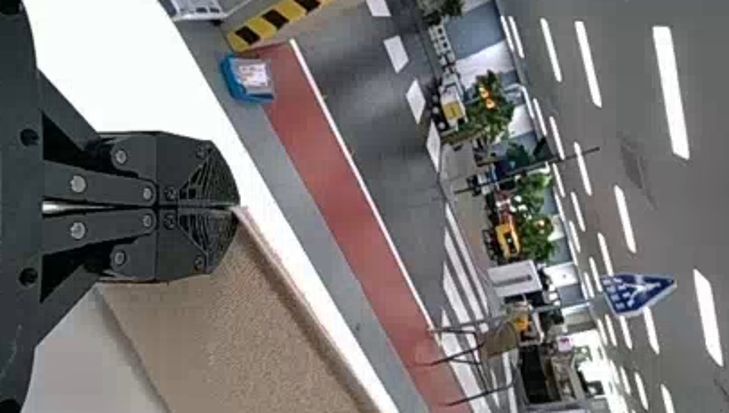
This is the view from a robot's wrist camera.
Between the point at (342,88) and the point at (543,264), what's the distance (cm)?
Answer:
806.0cm
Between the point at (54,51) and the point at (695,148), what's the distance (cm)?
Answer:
443.2cm
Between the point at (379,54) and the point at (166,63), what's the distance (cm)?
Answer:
560.3cm
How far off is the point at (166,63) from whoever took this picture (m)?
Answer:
0.467m
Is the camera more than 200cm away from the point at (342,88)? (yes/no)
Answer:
Yes
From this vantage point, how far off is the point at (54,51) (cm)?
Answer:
34.8cm
